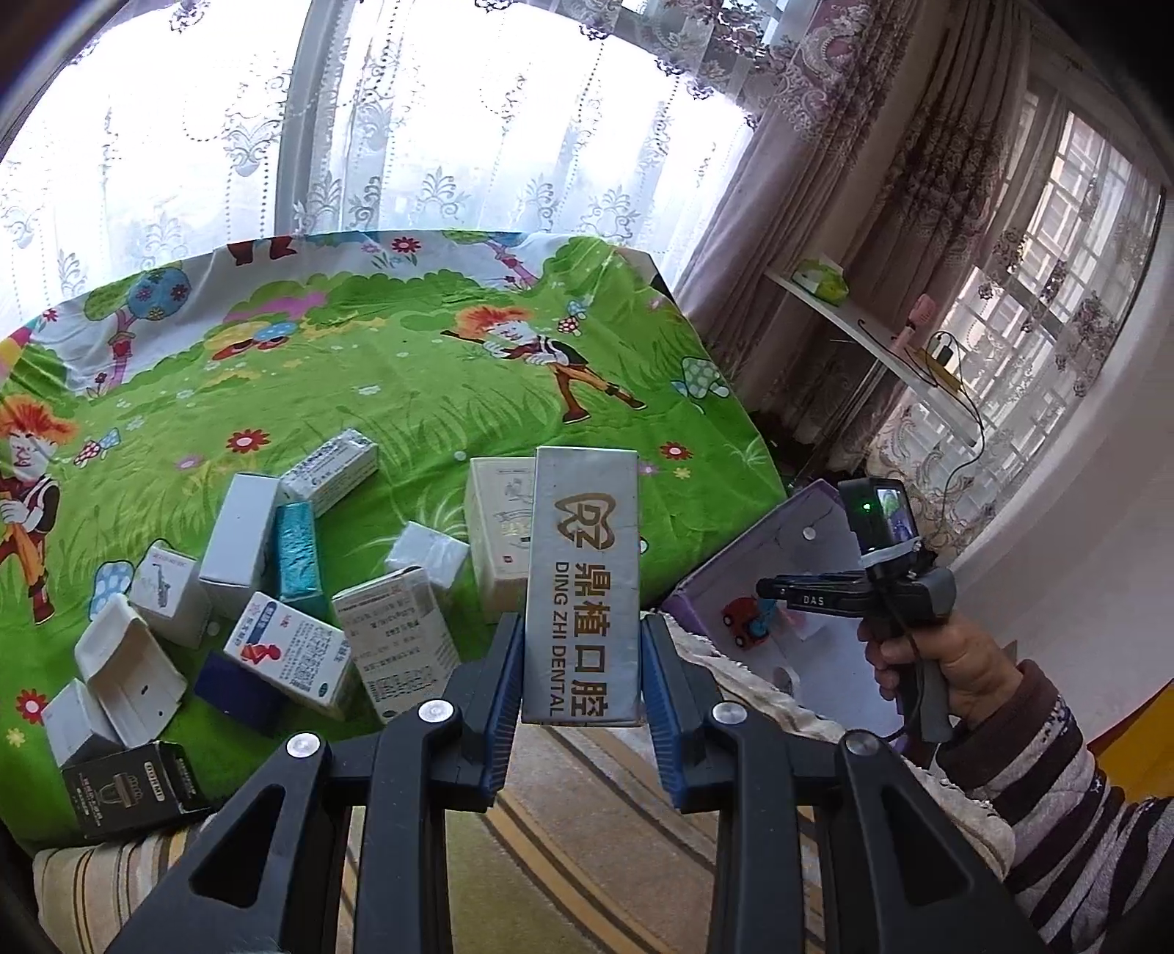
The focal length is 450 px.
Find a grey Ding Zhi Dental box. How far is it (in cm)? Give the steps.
Pixel: (584, 580)
Opposite edges: (527, 585), (638, 587)
Size in the image = √((638 - 527)² + (587 - 585)²) = 111 px
Real size ≈ 2.9 cm
Depth = focal length · real size / size in the image = 450 · 2.9 / 111 = 11.8 cm
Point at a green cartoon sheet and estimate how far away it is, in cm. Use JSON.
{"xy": [412, 390], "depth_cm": 39.9}
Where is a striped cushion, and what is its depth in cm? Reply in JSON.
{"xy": [588, 845], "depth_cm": 12.9}
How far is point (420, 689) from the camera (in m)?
0.189
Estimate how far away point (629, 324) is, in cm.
54.9
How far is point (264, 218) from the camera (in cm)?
47.0
